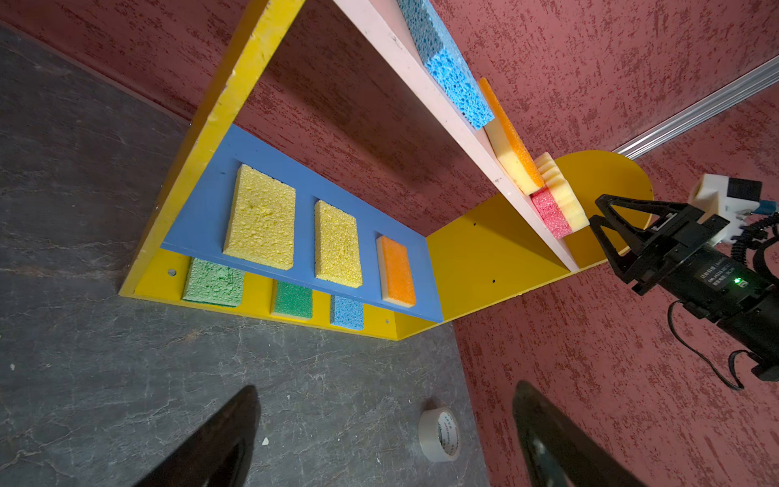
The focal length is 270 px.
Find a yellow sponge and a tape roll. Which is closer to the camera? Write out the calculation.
Yellow sponge: at (261, 229), depth ≈ 33.1 cm
Tape roll: at (439, 432), depth ≈ 58.9 cm
Depths: 33.1 < 58.9
Answer: yellow sponge
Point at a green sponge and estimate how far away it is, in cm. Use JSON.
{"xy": [215, 281], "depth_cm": 39.1}
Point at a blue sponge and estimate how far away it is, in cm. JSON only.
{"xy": [347, 317], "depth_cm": 54.7}
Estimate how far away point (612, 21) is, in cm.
47.0
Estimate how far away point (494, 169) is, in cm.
23.7
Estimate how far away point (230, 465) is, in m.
0.080
